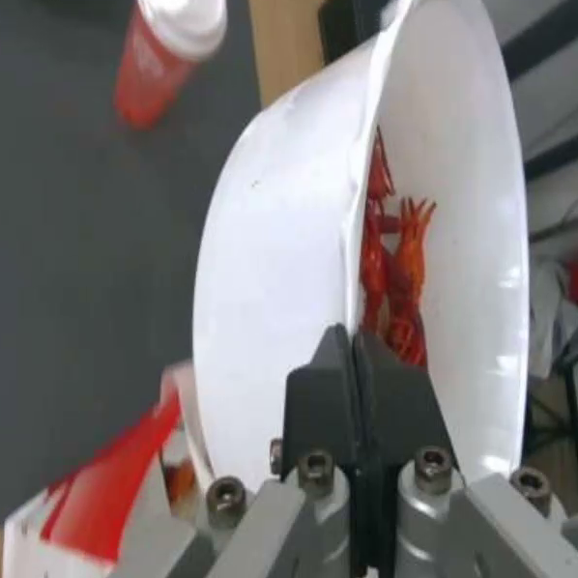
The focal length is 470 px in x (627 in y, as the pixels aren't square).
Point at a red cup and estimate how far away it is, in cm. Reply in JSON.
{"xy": [176, 28], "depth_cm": 44.1}
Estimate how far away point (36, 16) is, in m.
0.538
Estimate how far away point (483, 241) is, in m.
0.268
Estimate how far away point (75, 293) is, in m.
0.532
